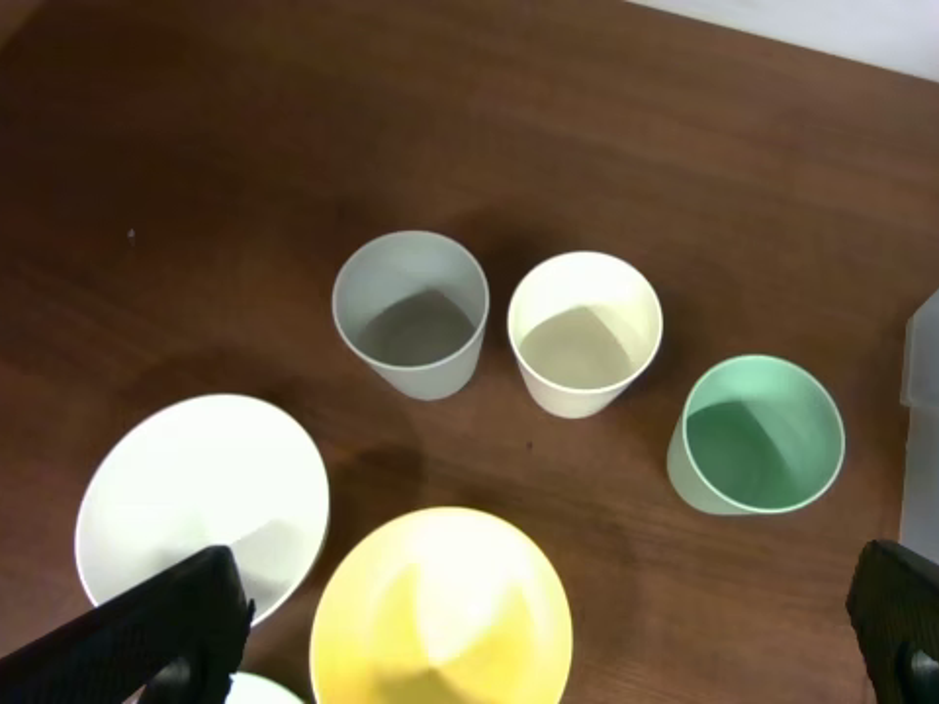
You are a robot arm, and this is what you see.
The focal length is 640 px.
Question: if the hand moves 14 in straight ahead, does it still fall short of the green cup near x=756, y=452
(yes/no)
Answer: No

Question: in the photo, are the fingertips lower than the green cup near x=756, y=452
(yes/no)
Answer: Yes

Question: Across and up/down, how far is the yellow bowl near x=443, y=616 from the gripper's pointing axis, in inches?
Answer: 2.3 in to the left, then 7.9 in down

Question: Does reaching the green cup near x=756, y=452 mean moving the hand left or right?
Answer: Right

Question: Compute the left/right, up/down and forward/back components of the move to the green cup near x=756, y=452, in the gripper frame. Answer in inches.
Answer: 4.6 in to the right, then 5.7 in down, then 9.4 in forward

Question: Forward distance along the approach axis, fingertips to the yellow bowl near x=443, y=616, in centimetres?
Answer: Roughly 16.9 cm

